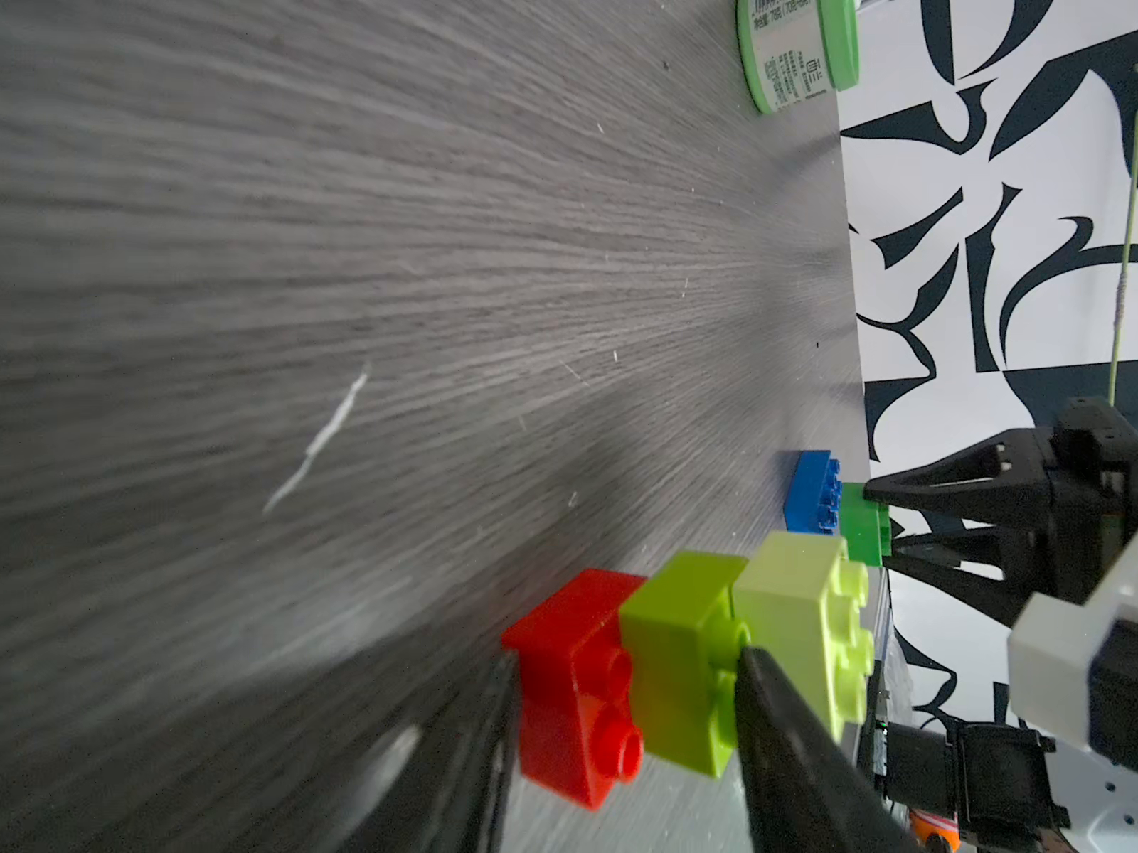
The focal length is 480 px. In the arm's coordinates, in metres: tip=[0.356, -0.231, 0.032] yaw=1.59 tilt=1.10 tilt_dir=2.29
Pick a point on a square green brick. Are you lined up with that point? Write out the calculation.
Square green brick: pixel (686, 637)
Going straight down, the gripper lands at: (608, 685)
Offset right in the picture ≈ -0.002 m
Offset up in the picture ≈ 0.012 m
Picture right, in the arm's axes = (cos(yaw), sin(yaw)) = (cos(1.59), sin(1.59)) = (-0.019, 1.000)
Picture up, in the arm's axes = (-sin(yaw), cos(yaw)) = (-1.000, -0.019)
Move = offset right · picture right + offset up · picture up = -0.002 · (-0.019, 1.000) + 0.012 · (-1.000, -0.019) = (-0.012, -0.002) m
New position = tip + move = (0.356, -0.231) + (-0.012, -0.002) = (0.344, -0.233) m
Distance to move = √((-0.012)² + (-0.002)²) = 0.012 m
Lined up (within 0.02 m)? 0.012 < 0.02, so yes
